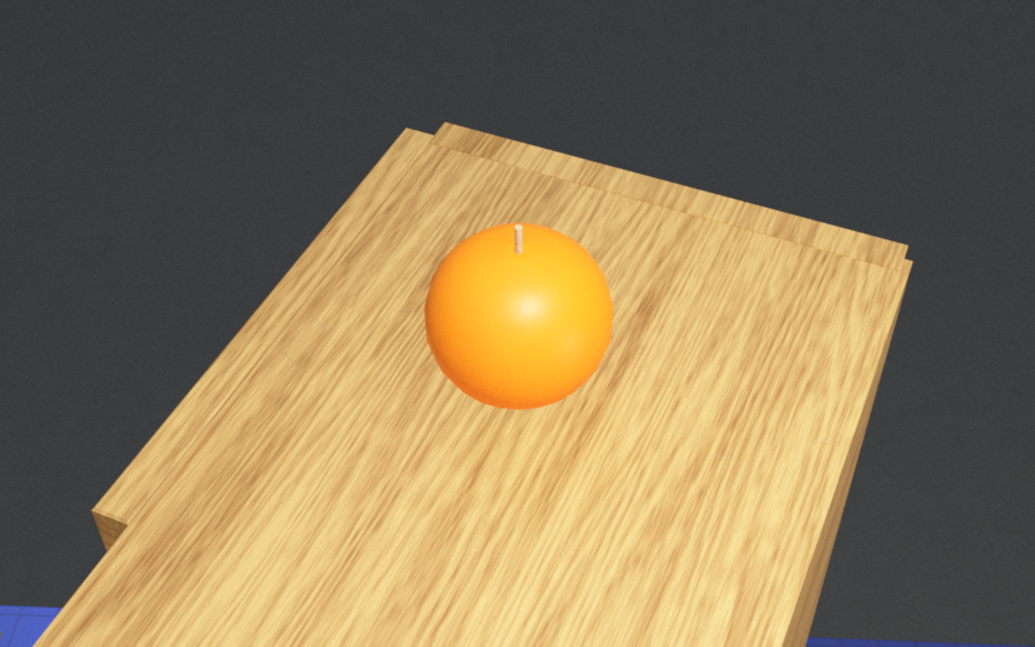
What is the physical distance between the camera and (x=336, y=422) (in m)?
0.456

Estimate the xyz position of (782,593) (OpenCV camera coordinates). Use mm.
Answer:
(80, 82, 407)

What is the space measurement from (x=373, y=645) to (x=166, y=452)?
0.344 feet

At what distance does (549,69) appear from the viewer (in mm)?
2677

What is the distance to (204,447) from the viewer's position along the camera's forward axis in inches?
17.65

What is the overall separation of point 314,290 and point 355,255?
0.077 ft

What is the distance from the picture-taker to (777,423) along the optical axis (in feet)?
1.493

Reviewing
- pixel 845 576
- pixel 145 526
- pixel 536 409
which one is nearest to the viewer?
pixel 145 526

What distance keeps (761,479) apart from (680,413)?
0.123 ft

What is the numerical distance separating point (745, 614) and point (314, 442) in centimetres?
15.2

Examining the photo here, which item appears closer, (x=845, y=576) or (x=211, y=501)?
(x=211, y=501)

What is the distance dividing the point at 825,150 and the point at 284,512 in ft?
7.201

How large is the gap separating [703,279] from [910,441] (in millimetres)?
1585

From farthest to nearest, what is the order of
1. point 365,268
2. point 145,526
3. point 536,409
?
point 365,268
point 536,409
point 145,526

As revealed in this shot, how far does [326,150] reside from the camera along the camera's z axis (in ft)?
8.184

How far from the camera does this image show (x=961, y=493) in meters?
1.924

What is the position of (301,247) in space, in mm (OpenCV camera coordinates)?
(-372, -130, 2302)

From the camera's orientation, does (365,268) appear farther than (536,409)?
Yes

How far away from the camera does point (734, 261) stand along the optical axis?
0.513 meters

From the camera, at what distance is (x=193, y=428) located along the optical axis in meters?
0.454

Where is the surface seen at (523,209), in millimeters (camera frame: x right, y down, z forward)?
(2, -46, 535)

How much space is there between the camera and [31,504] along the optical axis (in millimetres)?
1915
